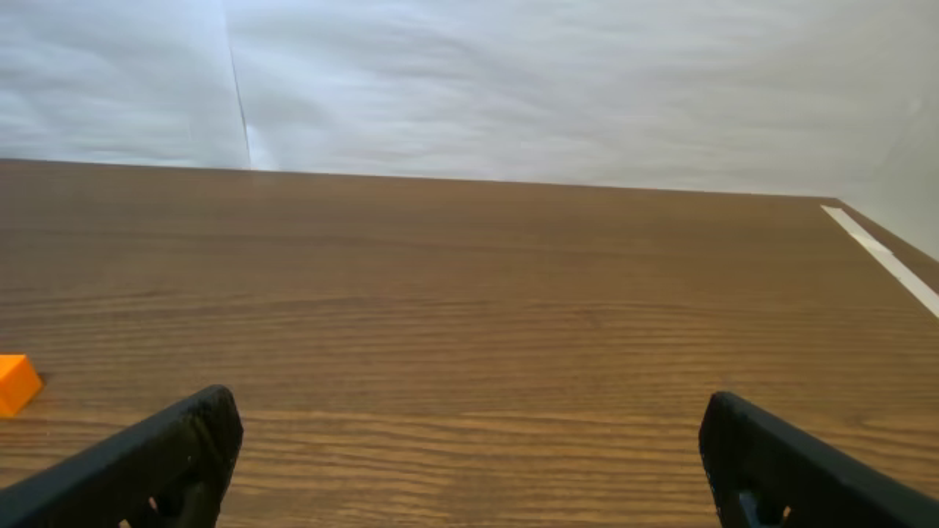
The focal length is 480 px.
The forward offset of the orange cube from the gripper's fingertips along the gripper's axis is 14.8 cm.
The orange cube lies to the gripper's left.
